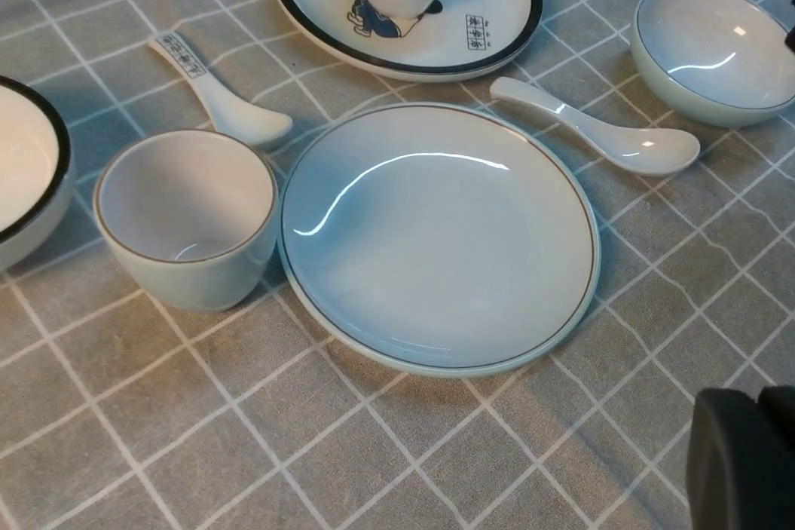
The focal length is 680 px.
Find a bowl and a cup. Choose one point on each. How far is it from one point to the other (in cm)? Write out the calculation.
Bowl: at (718, 65), depth ~ 53.5 cm
Cup: at (185, 191), depth ~ 33.4 cm
Gap across the image ~ 35.1 cm
Depth gap = 53.5 - 33.4 = 20.1 cm
Total distance = sqrt(gap across the image**2 + depth gap**2) = sqrt(35.1**2 + 20.1**2) = 40.4 cm
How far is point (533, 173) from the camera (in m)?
0.423
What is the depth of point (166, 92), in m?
0.413
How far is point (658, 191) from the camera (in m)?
0.453
